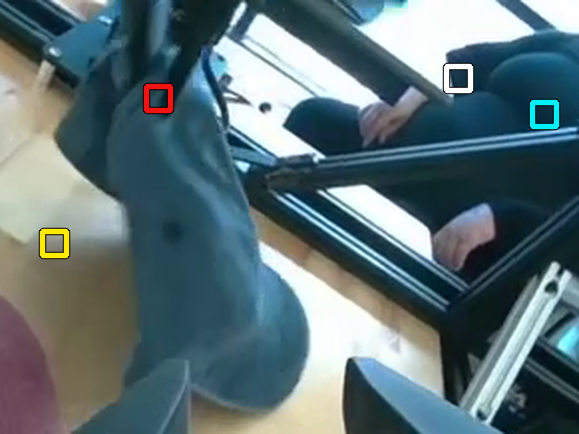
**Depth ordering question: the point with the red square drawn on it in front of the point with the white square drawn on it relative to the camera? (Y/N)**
Y

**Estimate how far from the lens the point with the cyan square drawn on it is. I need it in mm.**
about 1238 millimetres

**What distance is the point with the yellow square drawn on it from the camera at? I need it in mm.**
about 382 millimetres

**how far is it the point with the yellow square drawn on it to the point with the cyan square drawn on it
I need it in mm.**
about 1055 millimetres

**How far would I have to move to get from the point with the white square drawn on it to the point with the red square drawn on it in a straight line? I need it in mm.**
about 1180 millimetres

